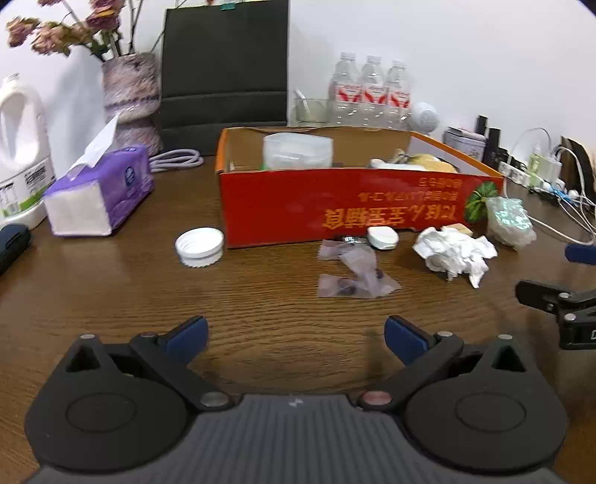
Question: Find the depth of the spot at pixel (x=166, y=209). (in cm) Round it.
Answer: Around 32 cm.

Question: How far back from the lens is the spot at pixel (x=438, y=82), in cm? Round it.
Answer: The camera is 58 cm from the spot at pixel (x=438, y=82).

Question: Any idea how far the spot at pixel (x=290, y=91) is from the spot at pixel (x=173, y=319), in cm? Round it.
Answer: Looks like 59 cm.

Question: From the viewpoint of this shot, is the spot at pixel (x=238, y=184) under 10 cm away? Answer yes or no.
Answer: no

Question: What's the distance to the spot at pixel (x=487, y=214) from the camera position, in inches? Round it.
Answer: Depth: 11 in.

